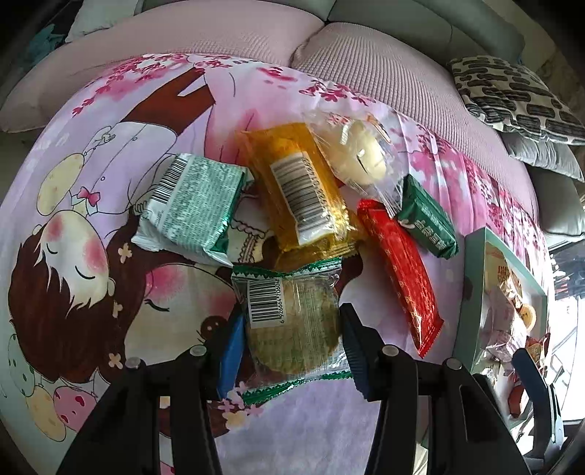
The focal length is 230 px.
* **closer to camera (the point at <295, 430> vs the point at <468, 220>):** the point at <295, 430>
* **which nearer the point at <207, 291> vs the point at <450, 132>:** the point at <207, 291>
* **depth to the point at <359, 236>:** 0.144 m
* **the point at <411, 152>/the point at <170, 288> closer to camera:** the point at <170, 288>
* **spatial distance the point at <207, 291> to the point at <411, 152>:** 0.244 m
